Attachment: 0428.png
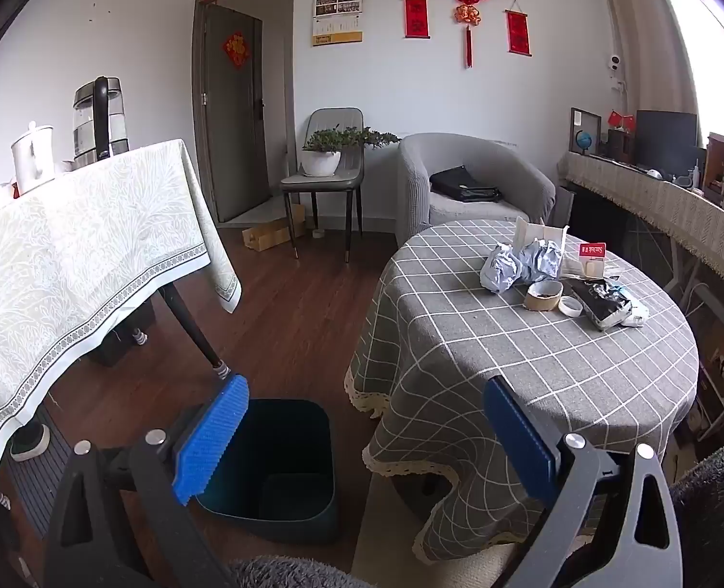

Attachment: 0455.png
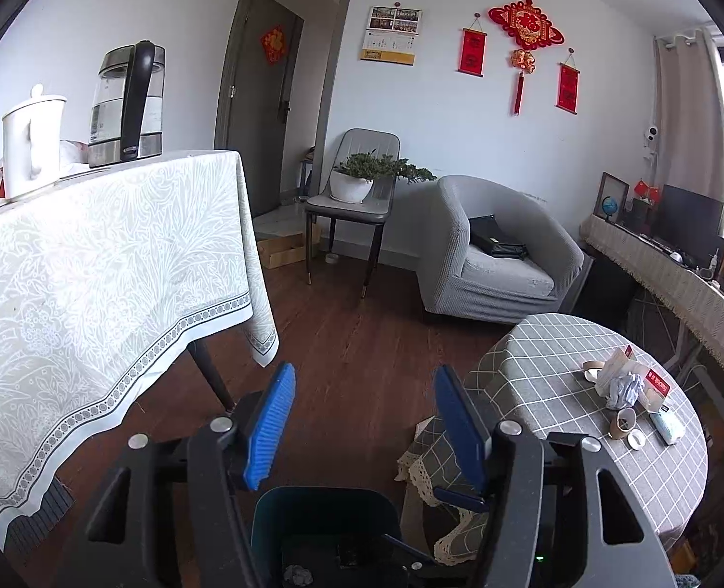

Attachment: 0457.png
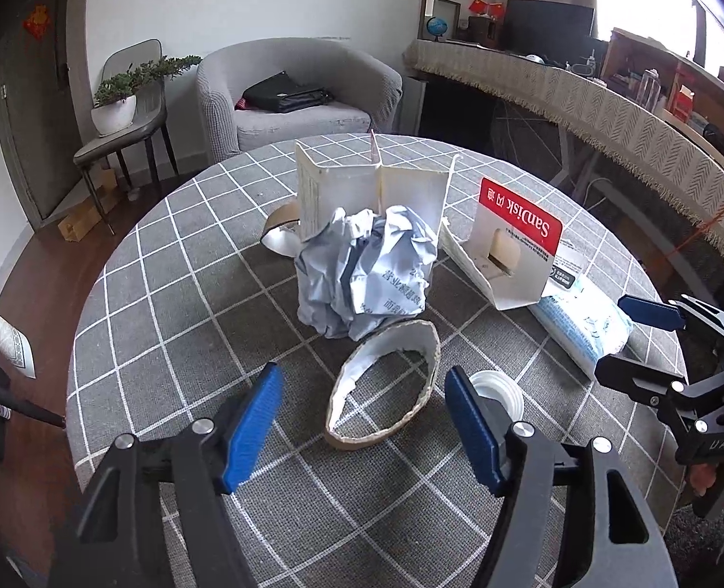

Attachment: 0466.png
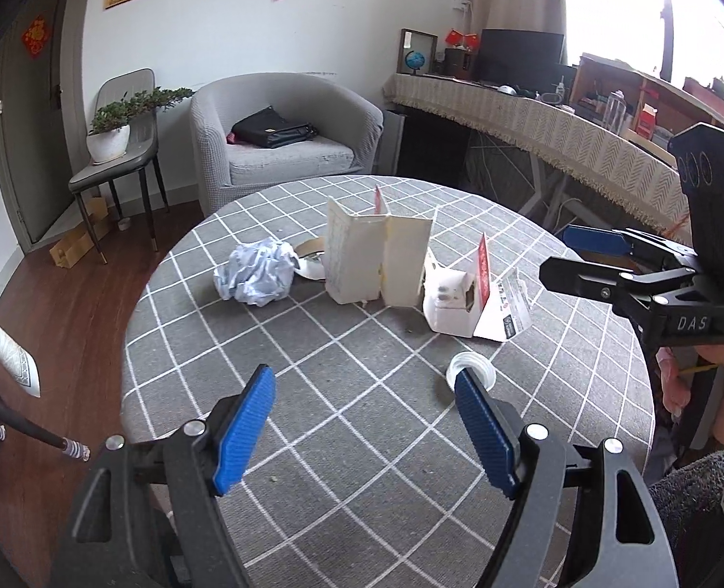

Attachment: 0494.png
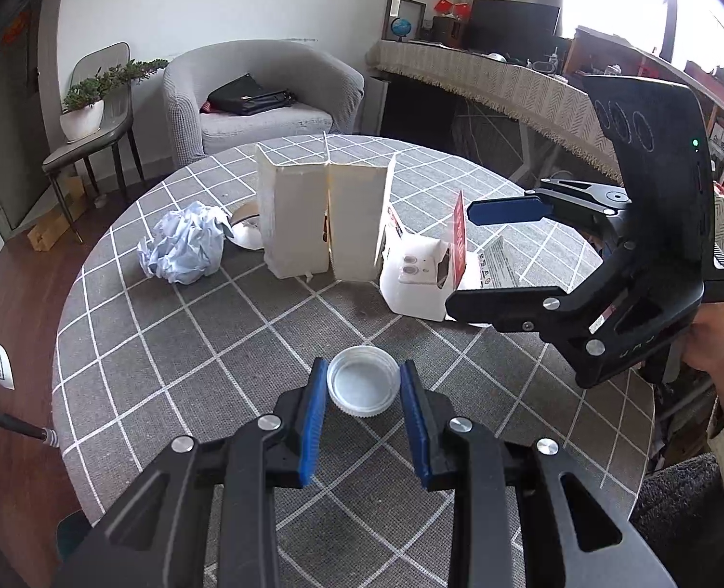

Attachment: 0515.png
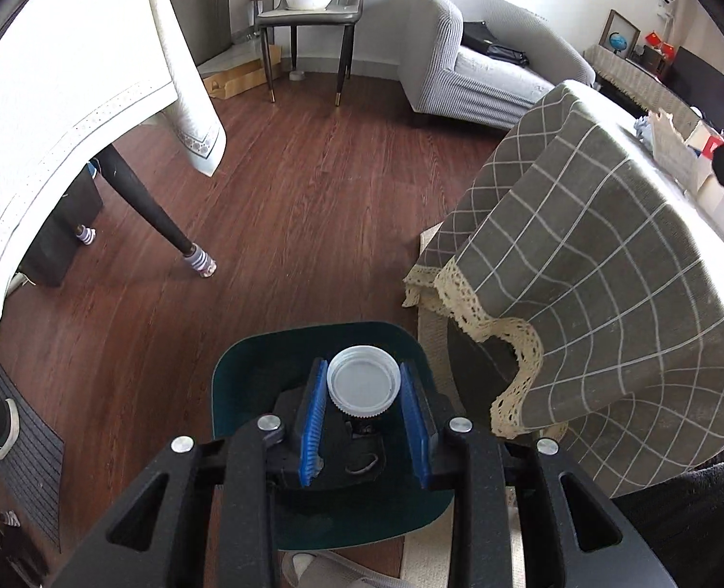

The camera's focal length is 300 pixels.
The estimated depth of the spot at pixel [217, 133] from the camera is 35.0 cm.
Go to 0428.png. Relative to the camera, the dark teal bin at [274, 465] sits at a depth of 58.4 cm.
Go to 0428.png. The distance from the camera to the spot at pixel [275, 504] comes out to 52.6 cm.
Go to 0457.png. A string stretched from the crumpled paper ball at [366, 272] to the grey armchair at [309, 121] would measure 95.8 cm.
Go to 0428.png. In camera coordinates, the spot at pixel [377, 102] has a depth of 149.5 cm.
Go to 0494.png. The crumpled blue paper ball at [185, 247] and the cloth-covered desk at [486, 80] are 106.3 cm apart.
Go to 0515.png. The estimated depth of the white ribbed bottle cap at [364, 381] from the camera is 12.0 cm.
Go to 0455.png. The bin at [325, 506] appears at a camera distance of 42.9 cm.
